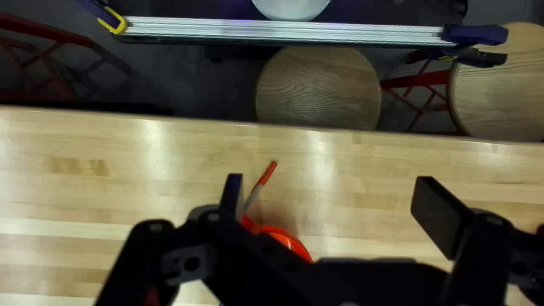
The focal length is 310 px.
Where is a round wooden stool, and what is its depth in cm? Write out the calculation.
Location: (318, 86)
Edge pixels: (258, 81), (379, 90)
Apparent size = √((379 - 258)² + (90 - 81)²) = 121 px
Actual size ≈ 31.5 cm
Depth = focal length × actual size / apparent size = 310 × 31.5 / 121 = 80.7 cm
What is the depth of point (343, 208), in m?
0.522
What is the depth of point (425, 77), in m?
0.949
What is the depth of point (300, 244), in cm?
44.6
